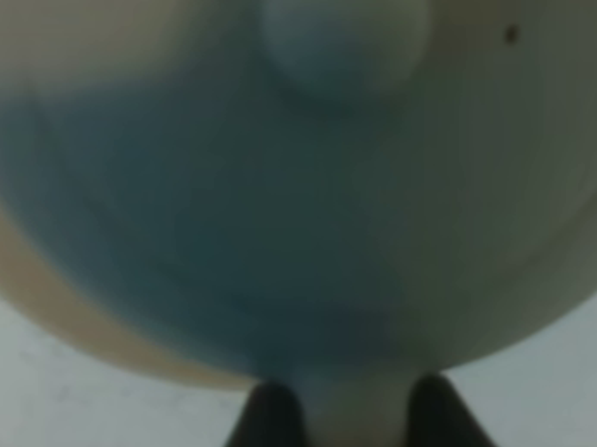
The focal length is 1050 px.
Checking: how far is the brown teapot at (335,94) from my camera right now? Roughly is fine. 16 centimeters
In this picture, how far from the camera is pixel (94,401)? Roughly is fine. 19 centimeters
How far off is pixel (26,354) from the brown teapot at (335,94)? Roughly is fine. 7 centimeters
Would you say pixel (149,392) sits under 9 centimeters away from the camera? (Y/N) N
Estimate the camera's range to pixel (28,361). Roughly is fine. 19 centimeters
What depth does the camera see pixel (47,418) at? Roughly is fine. 19 centimeters
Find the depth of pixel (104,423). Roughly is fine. 19 centimeters
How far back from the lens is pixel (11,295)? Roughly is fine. 18 centimeters
